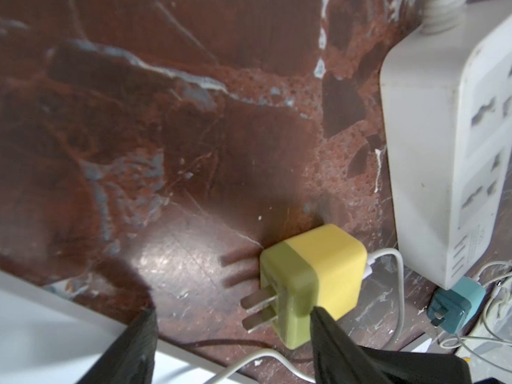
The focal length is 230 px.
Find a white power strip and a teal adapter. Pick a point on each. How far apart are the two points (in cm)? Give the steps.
White power strip: at (455, 75), depth: about 8.3 cm
Teal adapter: at (455, 305), depth: about 23.2 cm
Gap in the image plane: about 20.5 cm
Depth gap = 23.2 - 8.3 = 14.9 cm
Distance = sqrt(gap in the image plane^2 + depth gap^2) = sqrt(20.5^2 + 14.9^2) = 25.3 cm
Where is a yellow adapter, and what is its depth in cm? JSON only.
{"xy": [311, 269], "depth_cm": 9.8}
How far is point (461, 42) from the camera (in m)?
0.084
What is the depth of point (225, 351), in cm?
13.0
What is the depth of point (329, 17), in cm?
8.5
